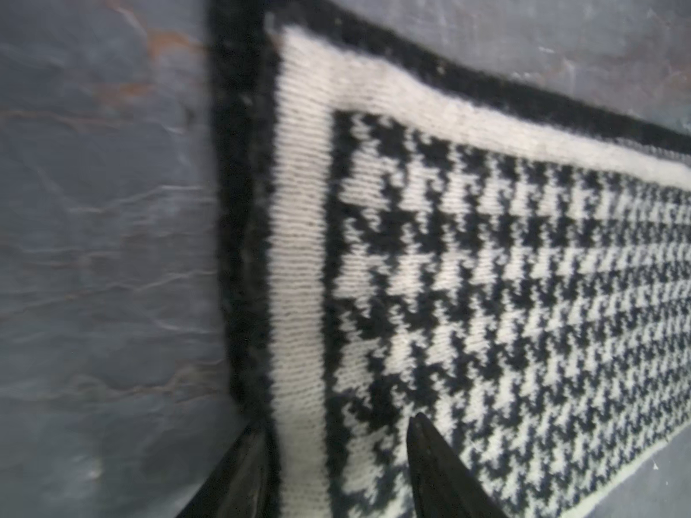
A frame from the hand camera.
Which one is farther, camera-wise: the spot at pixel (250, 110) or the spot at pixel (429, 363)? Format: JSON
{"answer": "spot at pixel (429, 363)"}
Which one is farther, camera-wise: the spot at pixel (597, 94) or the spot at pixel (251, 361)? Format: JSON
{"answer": "spot at pixel (597, 94)"}
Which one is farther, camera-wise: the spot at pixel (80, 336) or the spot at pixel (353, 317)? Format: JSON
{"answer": "spot at pixel (353, 317)"}
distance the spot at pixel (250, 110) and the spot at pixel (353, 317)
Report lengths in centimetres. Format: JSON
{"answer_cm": 6.8}
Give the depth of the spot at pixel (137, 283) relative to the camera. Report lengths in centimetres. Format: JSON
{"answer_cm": 7.5}
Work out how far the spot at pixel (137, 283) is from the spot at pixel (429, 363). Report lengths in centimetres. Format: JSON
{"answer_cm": 10.4}
